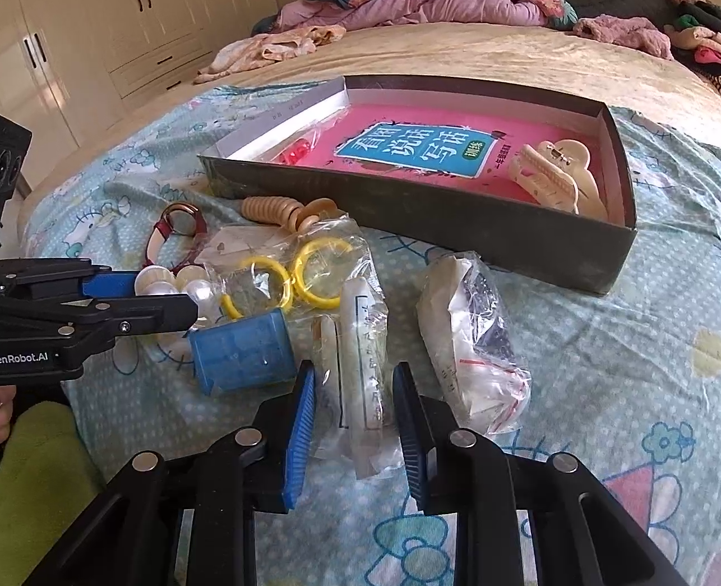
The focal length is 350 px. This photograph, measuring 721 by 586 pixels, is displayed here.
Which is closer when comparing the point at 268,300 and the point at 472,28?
the point at 268,300

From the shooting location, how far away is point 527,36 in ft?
2.419

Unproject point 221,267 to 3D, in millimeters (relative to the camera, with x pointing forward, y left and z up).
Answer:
(189, 81, 15)

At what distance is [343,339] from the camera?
0.116 m

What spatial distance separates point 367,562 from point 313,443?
52 millimetres

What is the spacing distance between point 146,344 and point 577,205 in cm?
25.6

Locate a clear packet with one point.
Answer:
[358, 362]

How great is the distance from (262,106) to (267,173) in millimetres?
324

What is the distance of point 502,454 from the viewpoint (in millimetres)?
71

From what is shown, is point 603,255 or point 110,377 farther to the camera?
point 110,377

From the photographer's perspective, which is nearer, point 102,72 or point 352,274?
point 352,274

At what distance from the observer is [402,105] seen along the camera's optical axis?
0.343 metres

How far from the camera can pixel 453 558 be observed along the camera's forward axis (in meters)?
0.090

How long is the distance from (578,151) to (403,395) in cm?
16.9

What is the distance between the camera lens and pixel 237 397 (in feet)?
0.481

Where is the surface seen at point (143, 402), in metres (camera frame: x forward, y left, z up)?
(0.154, 0.118, -0.060)

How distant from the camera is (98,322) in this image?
0.356 ft

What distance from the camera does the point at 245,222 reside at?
226 millimetres
